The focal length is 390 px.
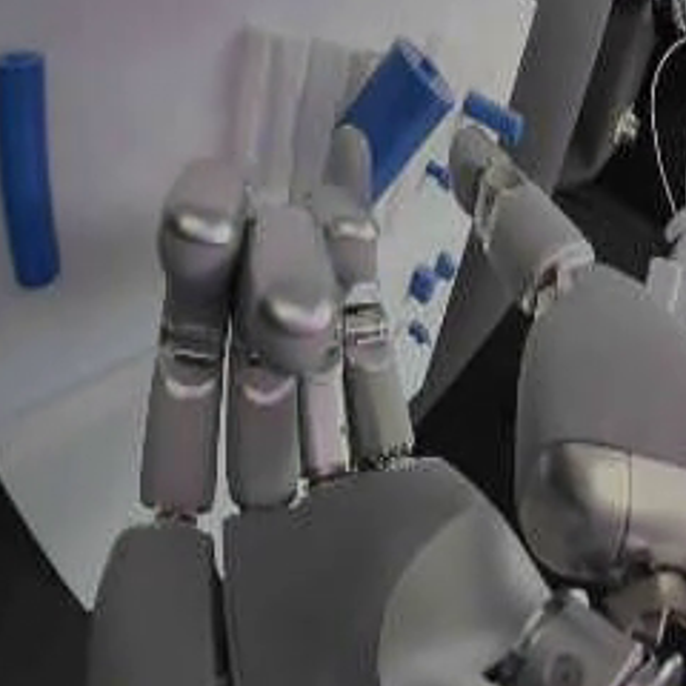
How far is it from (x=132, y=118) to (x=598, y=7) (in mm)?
605

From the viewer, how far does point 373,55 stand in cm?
15.5

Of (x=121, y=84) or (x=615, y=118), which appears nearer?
(x=121, y=84)

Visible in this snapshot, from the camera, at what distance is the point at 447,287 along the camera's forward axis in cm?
37.9

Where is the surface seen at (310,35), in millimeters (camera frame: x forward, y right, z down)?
(129, -16, -94)

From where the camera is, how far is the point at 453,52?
19.3 centimetres

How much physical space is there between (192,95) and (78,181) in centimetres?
4.4

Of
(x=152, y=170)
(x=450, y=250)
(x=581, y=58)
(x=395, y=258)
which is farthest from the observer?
(x=581, y=58)

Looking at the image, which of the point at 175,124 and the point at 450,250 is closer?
the point at 175,124

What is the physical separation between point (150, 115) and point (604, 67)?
1397 millimetres

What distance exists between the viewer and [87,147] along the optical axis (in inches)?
3.88

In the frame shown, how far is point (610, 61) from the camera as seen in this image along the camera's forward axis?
35.58 inches

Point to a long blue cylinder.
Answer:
(21,170)

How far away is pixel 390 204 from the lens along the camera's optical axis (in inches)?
8.69

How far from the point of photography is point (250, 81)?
0.12 m

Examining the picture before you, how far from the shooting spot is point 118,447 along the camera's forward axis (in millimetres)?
164

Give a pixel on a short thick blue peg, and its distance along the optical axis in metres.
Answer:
(398,115), 0.136 metres

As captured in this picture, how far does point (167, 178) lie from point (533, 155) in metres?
0.45

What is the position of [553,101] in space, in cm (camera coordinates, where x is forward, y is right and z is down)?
(39.1, 26.4, -24.0)
